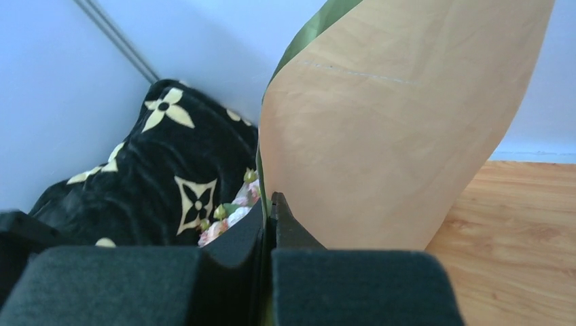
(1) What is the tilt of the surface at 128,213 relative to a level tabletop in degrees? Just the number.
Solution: 51
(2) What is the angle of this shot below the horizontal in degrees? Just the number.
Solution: 42
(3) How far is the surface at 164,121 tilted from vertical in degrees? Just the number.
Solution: 63
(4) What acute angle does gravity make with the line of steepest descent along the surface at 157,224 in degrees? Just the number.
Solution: 13
